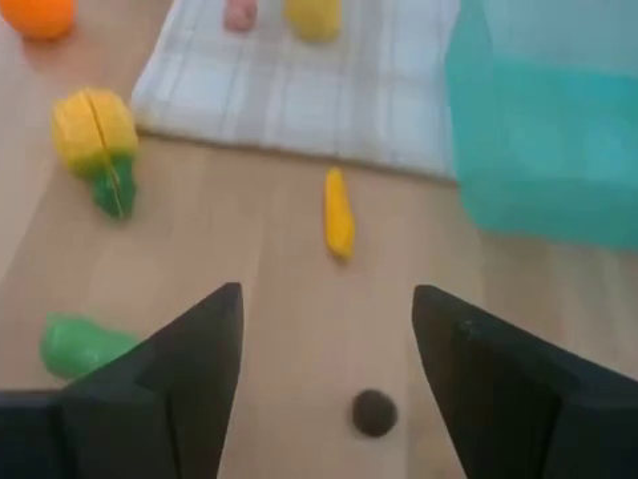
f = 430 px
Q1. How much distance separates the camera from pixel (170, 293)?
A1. About 24.4 centimeters

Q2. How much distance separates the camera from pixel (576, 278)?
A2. About 29.6 centimeters

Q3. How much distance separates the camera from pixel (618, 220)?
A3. About 26.3 centimeters

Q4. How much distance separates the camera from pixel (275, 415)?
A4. About 22.7 centimeters

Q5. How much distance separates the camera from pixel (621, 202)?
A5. About 24.4 centimeters

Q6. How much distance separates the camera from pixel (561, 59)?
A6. About 37.8 centimeters

